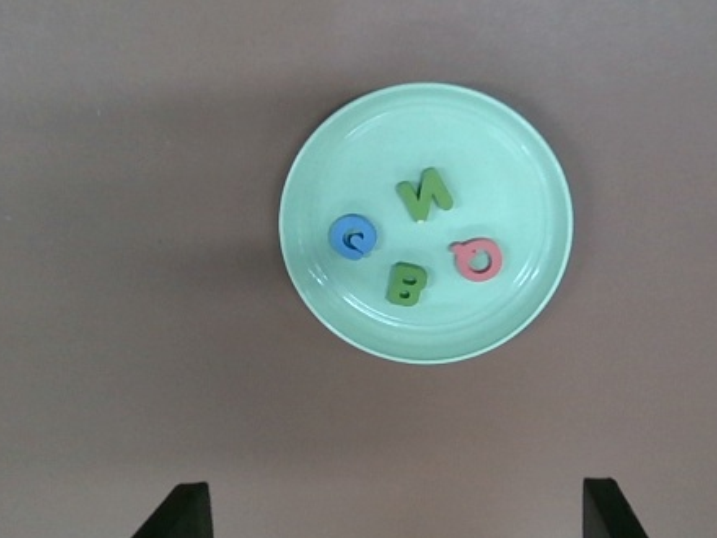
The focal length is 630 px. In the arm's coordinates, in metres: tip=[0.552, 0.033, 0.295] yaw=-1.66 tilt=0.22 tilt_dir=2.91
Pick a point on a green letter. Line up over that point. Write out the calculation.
Green letter: at (432, 189)
Where the gripper would land: (431, 209)
Gap right in the image ≈ 0.002 m
Gap up in the image ≈ 0.014 m
Image right, in the arm's axes = (cos(yaw), sin(yaw)) = (cos(-1.66), sin(-1.66)) = (-0.089, -0.996)
Image up, in the arm's axes = (-sin(yaw), cos(yaw)) = (0.996, -0.089)
Move = gap right * image right + gap up * image up = 0.002 * (-0.089, -0.996) + 0.014 * (0.996, -0.089) = (0.014, -0.003) m
Goal = tip + move = (0.552, 0.033) + (0.014, -0.003) = (0.566, 0.030) m
Length of the move = sqrt(0.014^2 + (-0.003)^2) = 0.014 m
Lined up before the move (within 0.02 m)? 0.014 < 0.02, so yes
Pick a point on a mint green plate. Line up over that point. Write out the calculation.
Mint green plate: at (497, 168)
Where the gripper would land: (431, 209)
Gap right in the image ≈ 0.047 m
Gap up in the image ≈ 0.027 m
Image right, in the arm's axes = (cos(yaw), sin(yaw)) = (cos(-1.66), sin(-1.66)) = (-0.089, -0.996)
Image up, in the arm's axes = (-sin(yaw), cos(yaw)) = (0.996, -0.089)
Move = gap right * image right + gap up * image up = 0.047 * (-0.089, -0.996) + 0.027 * (0.996, -0.089) = (0.023, -0.049) m
Goal = tip + move = (0.552, 0.033) + (0.023, -0.049) = (0.575, -0.016) m
Length of the move = sqrt(0.023^2 + (-0.049)^2) = 0.054 m
Lined up before the move (within 0.02 m)? 0.054 >= 0.02, so no
